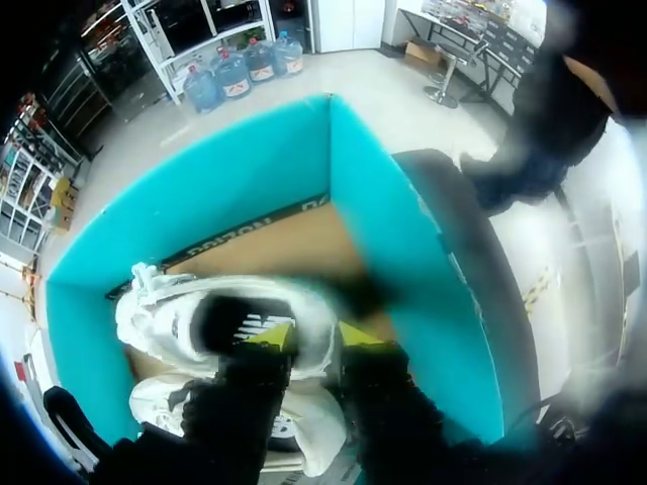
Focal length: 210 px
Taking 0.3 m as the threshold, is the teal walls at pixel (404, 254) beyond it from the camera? no
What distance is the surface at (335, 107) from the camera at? approximately 13 cm
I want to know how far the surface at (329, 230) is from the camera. approximately 25 cm
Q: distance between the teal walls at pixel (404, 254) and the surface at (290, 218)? approximately 15 cm
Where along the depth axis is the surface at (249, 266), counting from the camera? approximately 24 cm
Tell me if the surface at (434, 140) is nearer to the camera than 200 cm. yes
